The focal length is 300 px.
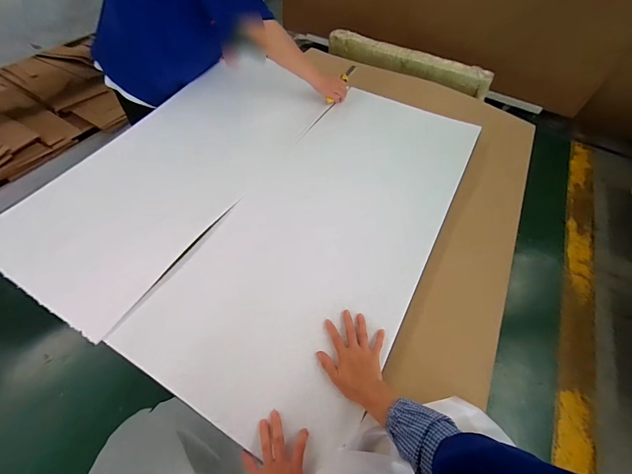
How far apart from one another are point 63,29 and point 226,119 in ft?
4.159

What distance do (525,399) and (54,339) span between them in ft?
7.028

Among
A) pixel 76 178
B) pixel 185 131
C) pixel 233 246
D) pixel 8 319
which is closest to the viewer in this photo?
pixel 233 246

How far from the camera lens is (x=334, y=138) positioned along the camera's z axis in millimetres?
1001

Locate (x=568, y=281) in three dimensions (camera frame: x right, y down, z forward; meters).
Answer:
(1.506, 0.267, 1.810)

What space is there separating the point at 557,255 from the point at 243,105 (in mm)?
2018

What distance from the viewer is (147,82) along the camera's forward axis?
1.070m

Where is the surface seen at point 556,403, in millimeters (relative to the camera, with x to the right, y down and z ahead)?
(1116, 774, 1412)

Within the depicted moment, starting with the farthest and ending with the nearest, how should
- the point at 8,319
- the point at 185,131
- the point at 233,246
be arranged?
the point at 8,319
the point at 185,131
the point at 233,246

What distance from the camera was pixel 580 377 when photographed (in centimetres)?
149.4

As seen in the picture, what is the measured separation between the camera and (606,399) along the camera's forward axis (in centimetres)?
146.4

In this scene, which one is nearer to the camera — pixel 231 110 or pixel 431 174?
pixel 431 174

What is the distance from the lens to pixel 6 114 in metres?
1.693

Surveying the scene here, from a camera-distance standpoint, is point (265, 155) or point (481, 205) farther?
point (265, 155)

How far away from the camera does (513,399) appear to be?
4.601 feet

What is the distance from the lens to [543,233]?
1.893 meters

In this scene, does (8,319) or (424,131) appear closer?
(424,131)

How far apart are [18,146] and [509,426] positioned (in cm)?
274.0

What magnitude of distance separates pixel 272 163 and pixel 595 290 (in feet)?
6.631

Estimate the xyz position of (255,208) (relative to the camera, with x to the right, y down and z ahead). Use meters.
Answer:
(-0.165, -0.078, 0.822)

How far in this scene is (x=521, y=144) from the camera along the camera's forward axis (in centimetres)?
108.8

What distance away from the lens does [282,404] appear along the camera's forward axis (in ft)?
1.789

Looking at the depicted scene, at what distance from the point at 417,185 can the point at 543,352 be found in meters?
1.275
